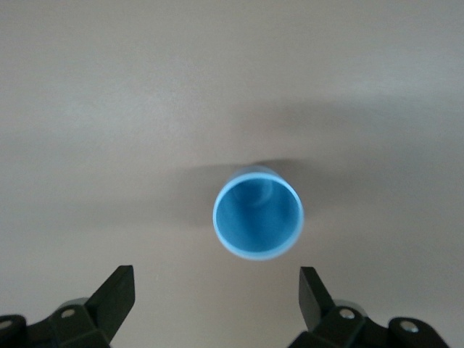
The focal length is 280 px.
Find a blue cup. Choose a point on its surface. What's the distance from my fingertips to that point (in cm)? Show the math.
Where the fingertips would meet: at (216, 283), depth ≈ 16.4 cm
Blue cup: at (258, 215), depth ≈ 32.3 cm
Forward = object depth − fingertip depth = 32.3 − 16.4 = 15.9 cm
Right of the fingertips ≈ 3.8 cm
Down from the fingertips ≈ -1.8 cm
Total distance = √(forward² + right² + down²) = √(15.9² + 3.8² + (-1.8)²) = 16.4 cm
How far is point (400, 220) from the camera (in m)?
0.35
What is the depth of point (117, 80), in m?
0.32
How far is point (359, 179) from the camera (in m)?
0.34
